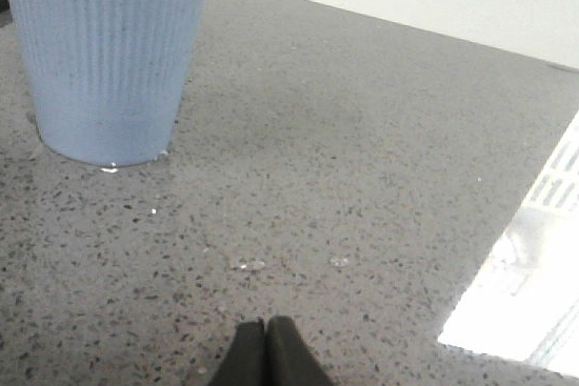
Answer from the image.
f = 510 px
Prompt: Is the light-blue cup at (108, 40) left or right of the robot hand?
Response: Left.

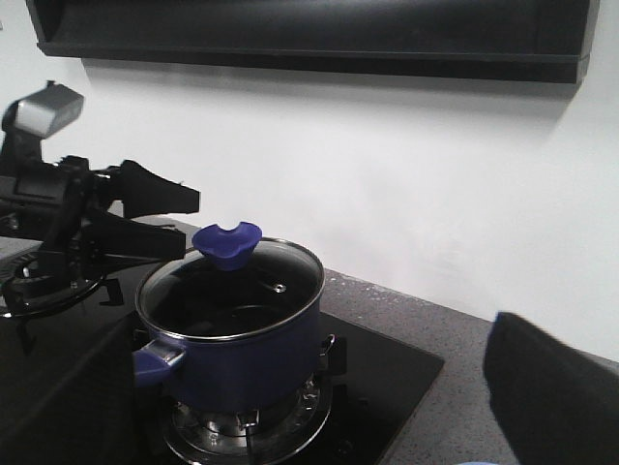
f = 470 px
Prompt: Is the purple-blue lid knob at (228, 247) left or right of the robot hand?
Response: Left.

